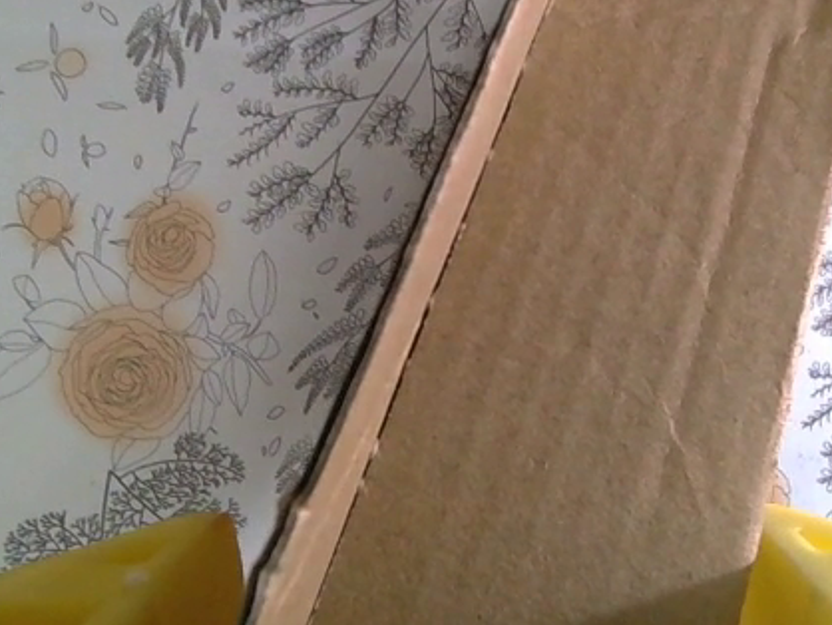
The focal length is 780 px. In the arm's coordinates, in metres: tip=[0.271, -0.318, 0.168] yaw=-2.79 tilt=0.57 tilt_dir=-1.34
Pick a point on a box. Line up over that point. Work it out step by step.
Box: pixel (528, 570)
Spot straight below the gripper: (481, 547)
Gap right in the image ≈ 0.003 m
Gap up in the image ≈ 0.002 m
Image right, in the arm's axes = (cos(yaw), sin(yaw)) = (cos(-2.79), sin(-2.79)) = (-0.939, -0.344)
Image up, in the arm's axes = (-sin(yaw), cos(yaw)) = (0.344, -0.939)
Move = gap right × image right + gap up × image up = 0.003 × (-0.939, -0.344) + 0.002 × (0.344, -0.939) = (-0.002, -0.003) m
New position = tip + move = (0.271, -0.318) + (-0.002, -0.003) = (0.269, -0.321) m
Length of the move = √((-0.002)² + (-0.003)²) = 0.004 m
Lined up already (within 0.02 m)? 0.004 < 0.02, so yes
